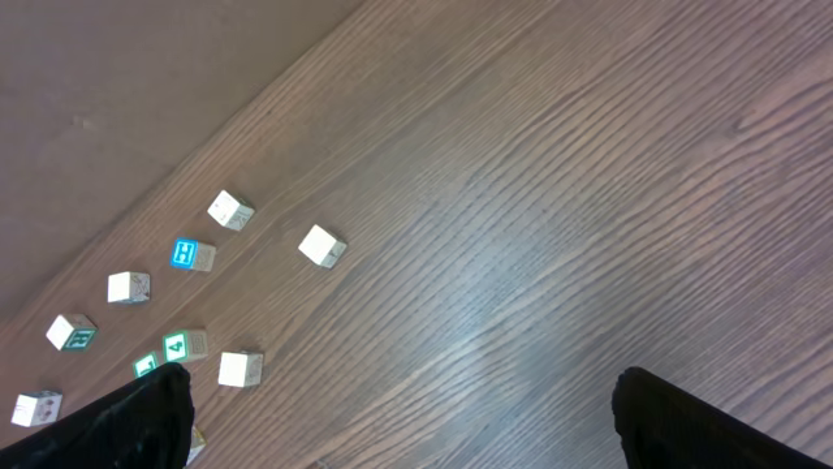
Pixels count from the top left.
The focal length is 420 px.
Q: how far are the fingertips from the block at (322, 246)?
[A] 0.179 m
[B] 0.636 m
[C] 0.338 m
[D] 0.095 m
C
